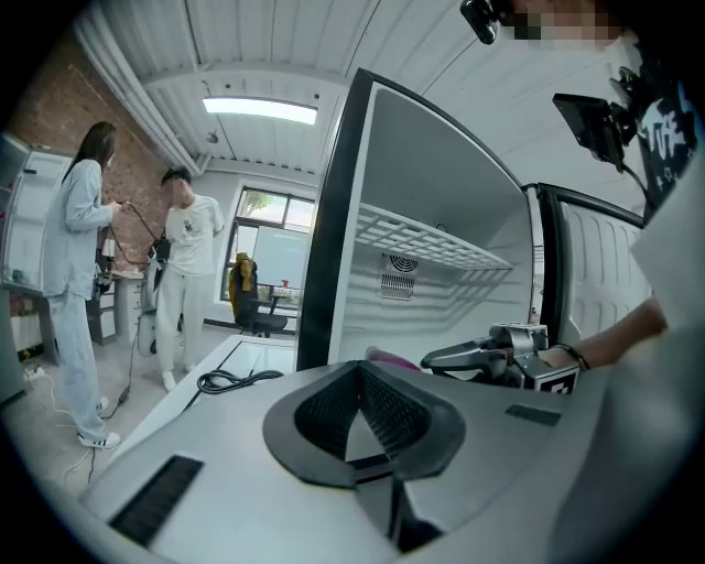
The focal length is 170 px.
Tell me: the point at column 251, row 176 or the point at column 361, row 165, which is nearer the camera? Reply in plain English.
The point at column 251, row 176 and the point at column 361, row 165 differ in depth, and the closer of them is the point at column 361, row 165.
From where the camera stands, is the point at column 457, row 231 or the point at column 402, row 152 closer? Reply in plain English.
Of the point at column 457, row 231 and the point at column 402, row 152, the lower depth value goes to the point at column 402, row 152.
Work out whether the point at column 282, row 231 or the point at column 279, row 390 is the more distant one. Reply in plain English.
Of the point at column 282, row 231 and the point at column 279, row 390, the one with the larger depth is the point at column 282, row 231.
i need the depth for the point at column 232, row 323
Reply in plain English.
The camera is separated from the point at column 232, row 323 by 256.1 centimeters.
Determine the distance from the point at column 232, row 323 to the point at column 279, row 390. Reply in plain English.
The point at column 232, row 323 and the point at column 279, row 390 sit about 336.4 centimeters from each other.
